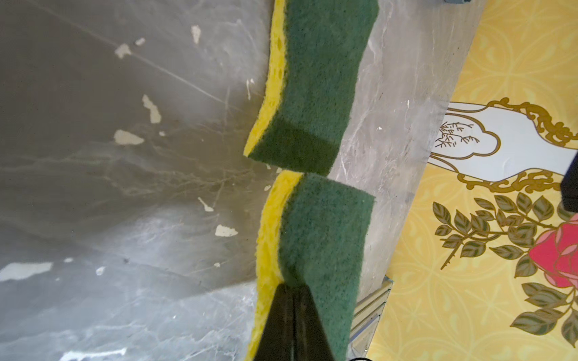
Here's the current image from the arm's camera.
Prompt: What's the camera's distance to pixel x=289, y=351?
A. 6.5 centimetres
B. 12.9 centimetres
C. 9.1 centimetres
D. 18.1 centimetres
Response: A

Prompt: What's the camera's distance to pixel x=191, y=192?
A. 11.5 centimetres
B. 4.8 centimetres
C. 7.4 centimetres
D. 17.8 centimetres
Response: A

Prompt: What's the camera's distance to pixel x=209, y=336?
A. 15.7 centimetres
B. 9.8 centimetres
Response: A

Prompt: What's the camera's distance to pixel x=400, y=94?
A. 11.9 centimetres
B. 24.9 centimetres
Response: B

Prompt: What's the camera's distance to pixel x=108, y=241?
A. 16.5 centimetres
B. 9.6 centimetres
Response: B

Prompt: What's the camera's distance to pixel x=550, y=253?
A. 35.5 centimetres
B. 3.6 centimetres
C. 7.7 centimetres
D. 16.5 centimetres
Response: A

